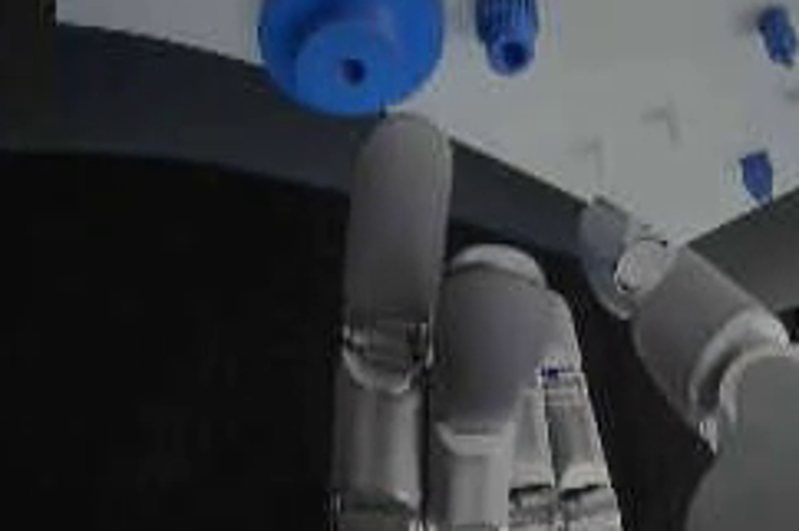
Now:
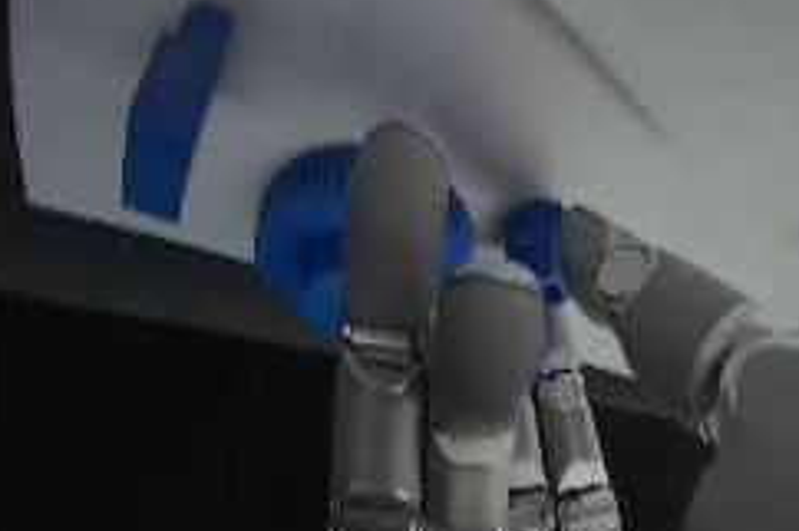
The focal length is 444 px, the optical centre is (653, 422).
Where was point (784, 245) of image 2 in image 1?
[728, 35]
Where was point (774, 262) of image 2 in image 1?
[722, 59]
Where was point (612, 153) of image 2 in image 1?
out of view
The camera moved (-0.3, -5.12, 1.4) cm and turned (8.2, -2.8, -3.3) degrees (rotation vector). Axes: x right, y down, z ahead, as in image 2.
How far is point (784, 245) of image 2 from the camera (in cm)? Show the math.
Match in image 1: (728, 35)
Lens distortion: too large to triangulate
Depth ≈ 16.8 cm
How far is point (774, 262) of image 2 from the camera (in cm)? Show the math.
Match in image 1: (722, 59)
Lens distortion: too large to triangulate
Depth ≈ 17.8 cm
